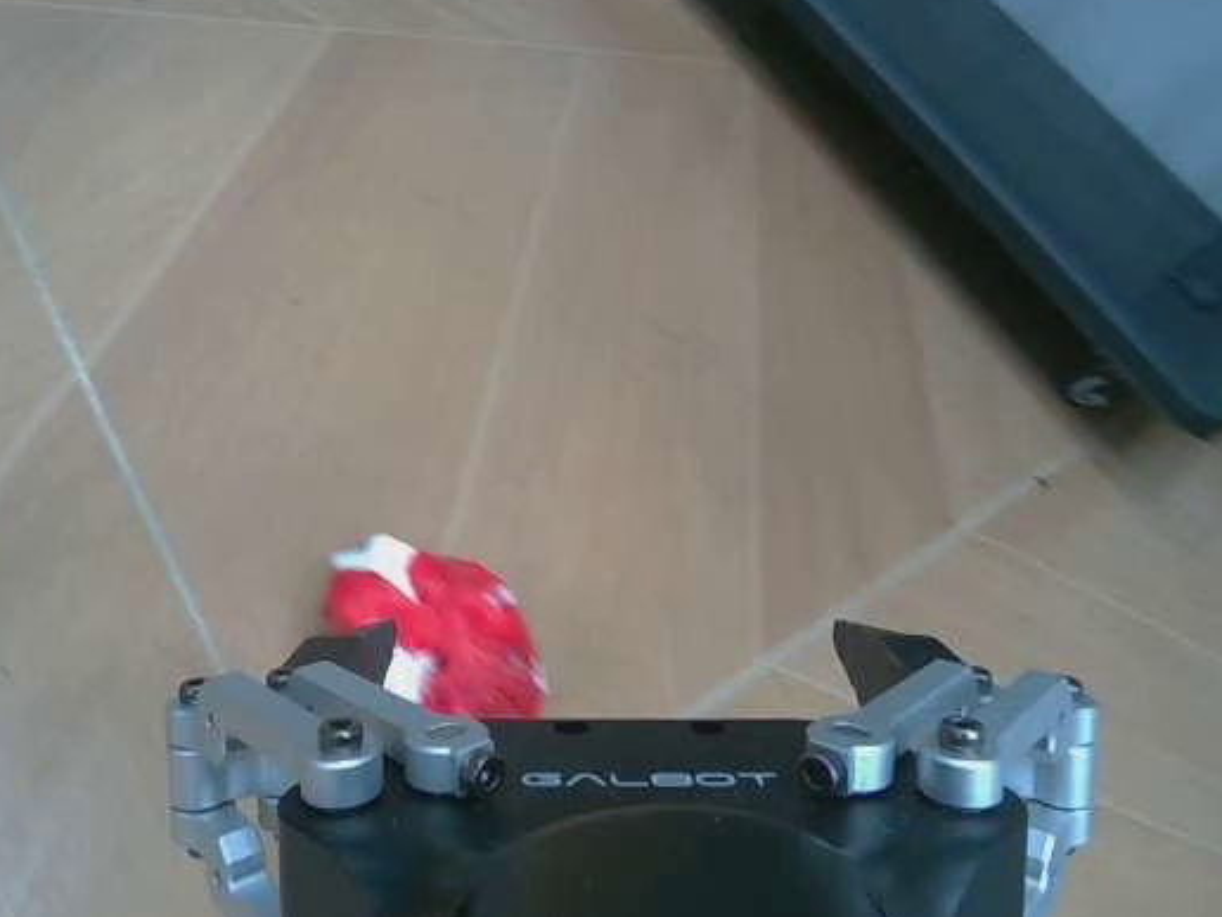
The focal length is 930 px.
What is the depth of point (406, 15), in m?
0.555
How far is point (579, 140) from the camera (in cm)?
56.7
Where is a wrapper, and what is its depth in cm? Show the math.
Location: (434, 614)
Opposite edges: (325, 597), (537, 662)
Size in pixels = sqrt((537 - 325)**2 + (662 - 597)**2) = 222 px
Actual size ~ 7.0 cm
Depth = focal length * actual size / size in pixels = 930 * 7.0 / 222 = 29.3 cm
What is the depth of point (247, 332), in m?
0.360
